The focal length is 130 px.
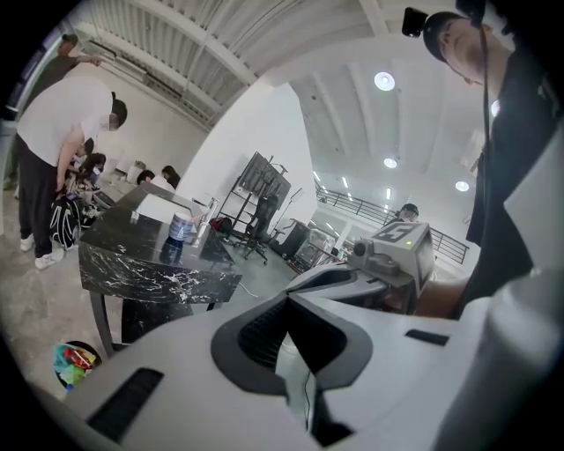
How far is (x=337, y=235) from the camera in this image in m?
6.108

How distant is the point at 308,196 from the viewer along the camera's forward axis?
4237mm

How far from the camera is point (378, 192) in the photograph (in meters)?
6.429

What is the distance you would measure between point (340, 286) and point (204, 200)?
8.416 feet

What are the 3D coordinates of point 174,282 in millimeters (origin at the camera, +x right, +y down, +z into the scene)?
(-313, 162, 302)

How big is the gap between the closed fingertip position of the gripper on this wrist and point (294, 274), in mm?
2690

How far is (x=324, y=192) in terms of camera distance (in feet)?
24.605

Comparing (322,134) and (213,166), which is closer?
(213,166)

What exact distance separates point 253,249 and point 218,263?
1.874 m

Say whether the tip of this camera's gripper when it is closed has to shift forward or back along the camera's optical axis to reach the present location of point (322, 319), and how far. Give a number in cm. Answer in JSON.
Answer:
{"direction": "back", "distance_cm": 4.5}

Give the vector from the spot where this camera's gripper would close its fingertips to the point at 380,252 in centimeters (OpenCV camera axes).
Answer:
(11.0, -2.1, 3.2)

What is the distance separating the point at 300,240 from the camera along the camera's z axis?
3.306 meters

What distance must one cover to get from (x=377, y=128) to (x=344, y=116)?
1510mm

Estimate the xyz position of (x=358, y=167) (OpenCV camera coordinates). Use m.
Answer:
(3.853, -3.032, 6.081)

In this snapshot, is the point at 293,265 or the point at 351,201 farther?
the point at 351,201

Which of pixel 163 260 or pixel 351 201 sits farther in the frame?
pixel 351 201

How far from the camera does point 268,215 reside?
6.769 ft

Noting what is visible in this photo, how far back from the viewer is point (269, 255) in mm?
2947

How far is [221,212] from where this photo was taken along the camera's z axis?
2.286 meters

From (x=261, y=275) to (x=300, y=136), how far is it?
3391 mm

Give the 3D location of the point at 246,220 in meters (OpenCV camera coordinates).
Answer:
(-0.797, -0.112, 2.748)

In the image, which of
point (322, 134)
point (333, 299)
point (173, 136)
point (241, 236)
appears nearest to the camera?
point (333, 299)

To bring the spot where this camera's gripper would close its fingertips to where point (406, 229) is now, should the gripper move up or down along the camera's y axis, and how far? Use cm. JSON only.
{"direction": "up", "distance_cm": 4.9}

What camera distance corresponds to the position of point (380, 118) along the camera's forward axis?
370.9cm

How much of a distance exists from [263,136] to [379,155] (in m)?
5.747

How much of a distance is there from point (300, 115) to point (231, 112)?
7.784 ft

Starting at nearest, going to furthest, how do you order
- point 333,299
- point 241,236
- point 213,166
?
point 333,299 → point 213,166 → point 241,236
